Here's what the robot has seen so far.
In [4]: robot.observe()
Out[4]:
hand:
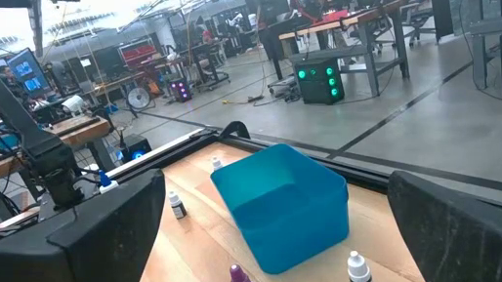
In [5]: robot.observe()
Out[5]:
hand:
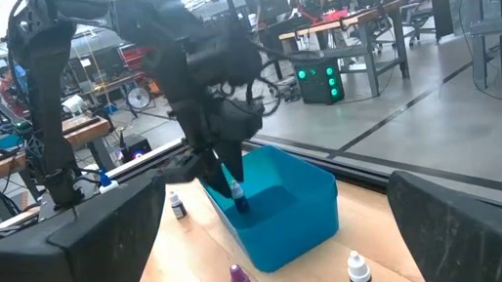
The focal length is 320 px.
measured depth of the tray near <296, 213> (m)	0.34
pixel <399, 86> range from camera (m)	3.28
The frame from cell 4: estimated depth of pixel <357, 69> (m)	3.69
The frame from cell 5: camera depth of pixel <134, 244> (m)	0.09
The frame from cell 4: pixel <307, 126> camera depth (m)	3.05
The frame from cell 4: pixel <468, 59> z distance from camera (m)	3.38
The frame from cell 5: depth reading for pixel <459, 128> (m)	2.15
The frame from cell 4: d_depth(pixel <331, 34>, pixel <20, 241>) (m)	3.42
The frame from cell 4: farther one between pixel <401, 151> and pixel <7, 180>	pixel <401, 151>
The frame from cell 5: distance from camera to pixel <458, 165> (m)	1.79
